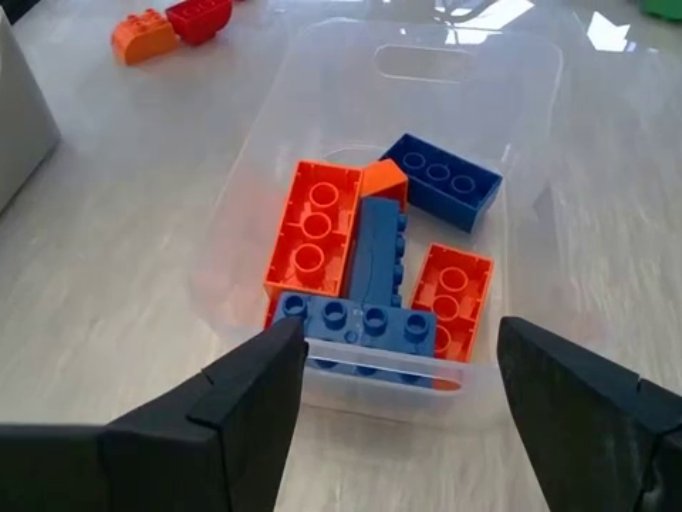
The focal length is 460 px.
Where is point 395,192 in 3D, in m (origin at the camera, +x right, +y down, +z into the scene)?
(0.029, -0.033, 0.243)

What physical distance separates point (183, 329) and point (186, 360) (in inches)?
0.70

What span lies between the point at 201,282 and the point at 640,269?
24.0cm

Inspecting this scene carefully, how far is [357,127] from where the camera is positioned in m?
0.301

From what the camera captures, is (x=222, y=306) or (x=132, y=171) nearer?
(x=222, y=306)

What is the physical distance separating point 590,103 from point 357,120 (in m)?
0.181

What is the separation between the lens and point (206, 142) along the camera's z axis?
320mm

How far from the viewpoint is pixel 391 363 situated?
142 millimetres

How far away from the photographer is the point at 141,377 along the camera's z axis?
0.218 m

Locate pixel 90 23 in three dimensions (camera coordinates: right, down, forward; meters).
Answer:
(-0.231, -0.214, 0.425)

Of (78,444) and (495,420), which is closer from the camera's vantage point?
(78,444)

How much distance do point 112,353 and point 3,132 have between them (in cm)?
15.6

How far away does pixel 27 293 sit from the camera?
0.248 m

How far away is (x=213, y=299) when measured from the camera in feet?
0.796

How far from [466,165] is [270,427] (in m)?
0.204

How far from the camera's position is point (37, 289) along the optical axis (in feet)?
0.821

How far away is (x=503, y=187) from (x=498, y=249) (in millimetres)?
51

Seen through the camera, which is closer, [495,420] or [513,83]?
[495,420]

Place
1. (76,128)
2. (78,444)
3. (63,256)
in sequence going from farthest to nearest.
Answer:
(76,128) → (63,256) → (78,444)

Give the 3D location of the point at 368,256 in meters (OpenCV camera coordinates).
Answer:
(0.013, 0.000, 0.209)

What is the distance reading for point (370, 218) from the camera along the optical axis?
0.222 metres

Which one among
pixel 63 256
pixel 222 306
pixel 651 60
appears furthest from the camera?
pixel 651 60

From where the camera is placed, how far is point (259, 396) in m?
0.074
